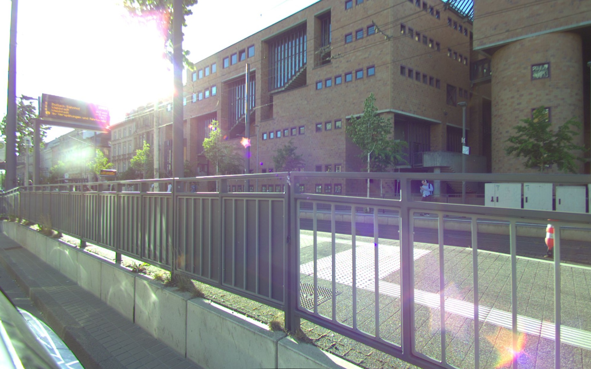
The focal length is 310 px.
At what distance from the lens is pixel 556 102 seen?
22.6m

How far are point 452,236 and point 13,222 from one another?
1281 cm

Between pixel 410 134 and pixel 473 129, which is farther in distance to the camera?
pixel 473 129

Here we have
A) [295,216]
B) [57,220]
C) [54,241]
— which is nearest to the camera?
[54,241]

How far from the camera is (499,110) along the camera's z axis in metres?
25.5

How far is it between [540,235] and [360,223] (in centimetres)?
567

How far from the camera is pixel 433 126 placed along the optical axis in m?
33.1

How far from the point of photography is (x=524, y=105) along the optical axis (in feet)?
77.6

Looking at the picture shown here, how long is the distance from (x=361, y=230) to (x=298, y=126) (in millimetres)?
25505

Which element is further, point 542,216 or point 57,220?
point 542,216

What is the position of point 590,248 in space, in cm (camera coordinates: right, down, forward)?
(688, 147, 706)

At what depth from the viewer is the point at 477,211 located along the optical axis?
12424mm

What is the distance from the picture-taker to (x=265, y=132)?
125ft

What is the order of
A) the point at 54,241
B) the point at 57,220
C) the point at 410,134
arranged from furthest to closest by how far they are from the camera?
1. the point at 410,134
2. the point at 57,220
3. the point at 54,241

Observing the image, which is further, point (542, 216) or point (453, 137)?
point (453, 137)

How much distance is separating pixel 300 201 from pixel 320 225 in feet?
21.9

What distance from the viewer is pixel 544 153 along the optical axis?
1871 cm

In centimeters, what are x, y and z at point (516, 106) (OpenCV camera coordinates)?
(1772, -586, 2415)

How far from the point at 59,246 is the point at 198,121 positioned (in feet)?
159

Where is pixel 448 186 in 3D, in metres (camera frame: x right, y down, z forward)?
(20.56, 0.43, 39.96)

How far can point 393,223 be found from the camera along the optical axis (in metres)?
11.6

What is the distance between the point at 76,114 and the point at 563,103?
1172 inches

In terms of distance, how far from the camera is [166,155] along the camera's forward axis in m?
51.9
